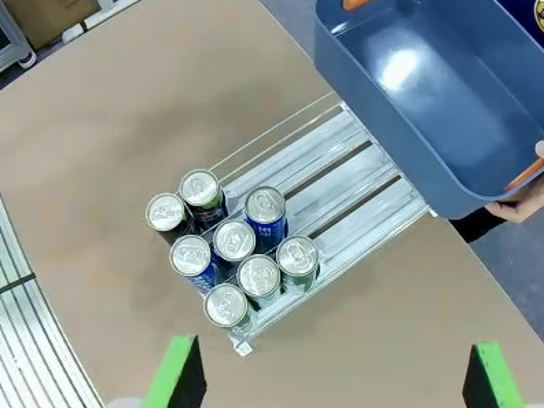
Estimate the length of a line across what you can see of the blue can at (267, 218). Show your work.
Actual size: about 4.8 cm
Edges: (247, 221), (285, 217)
Size in the image = sqrt((285 - 247)^2 + (221 - 217)^2) = 38 px
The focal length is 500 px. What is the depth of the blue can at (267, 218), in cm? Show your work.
Depth = focal length * actual size / size in the image = 500 * 4.8 / 38 = 63.2 cm
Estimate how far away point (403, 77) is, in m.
0.584
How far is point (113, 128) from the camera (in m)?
0.795
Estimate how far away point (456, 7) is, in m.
0.568
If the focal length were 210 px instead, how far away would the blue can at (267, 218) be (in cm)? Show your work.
Depth = focal length * actual size / size in the image = 210 * 4.8 / 38 = 26.5 cm
